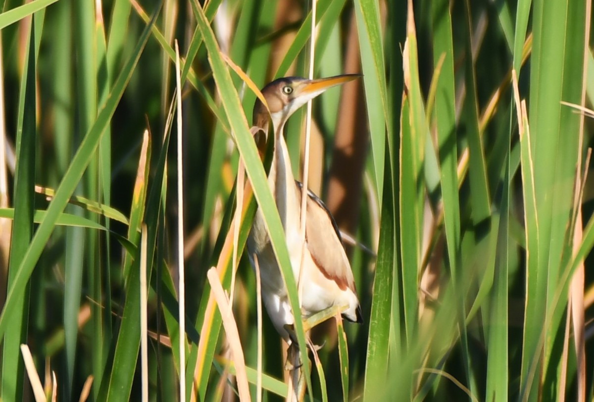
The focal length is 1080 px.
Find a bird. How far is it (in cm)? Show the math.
Pixel: (318, 219)
Opposite edges: (282, 79), (290, 345)
Size in the image = √((290 − 282)² + (345 − 79)²) = 266 px
True size ≈ 20.5 cm
Distance from the camera = focal length × true size ÷ size in the image = 1080 × 20.5 ÷ 266 = 83.2 cm
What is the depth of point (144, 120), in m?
0.81
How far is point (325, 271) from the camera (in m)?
0.85
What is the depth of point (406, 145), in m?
0.61
